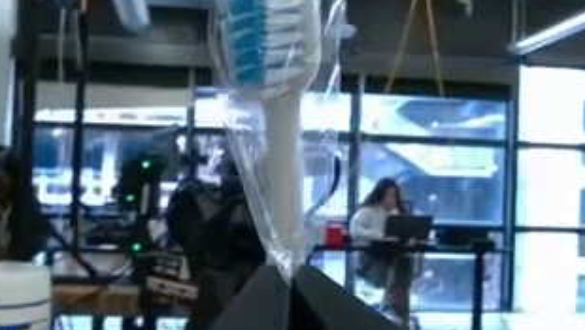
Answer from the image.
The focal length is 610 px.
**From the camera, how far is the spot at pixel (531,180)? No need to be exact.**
Estimated at 491 centimetres.

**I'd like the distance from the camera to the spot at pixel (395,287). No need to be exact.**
401 centimetres or so.

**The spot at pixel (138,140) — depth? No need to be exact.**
The spot at pixel (138,140) sits about 406 centimetres away.

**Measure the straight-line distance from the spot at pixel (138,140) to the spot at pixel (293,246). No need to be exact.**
409 centimetres

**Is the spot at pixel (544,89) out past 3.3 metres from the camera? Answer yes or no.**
yes

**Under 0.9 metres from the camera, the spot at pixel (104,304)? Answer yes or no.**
no

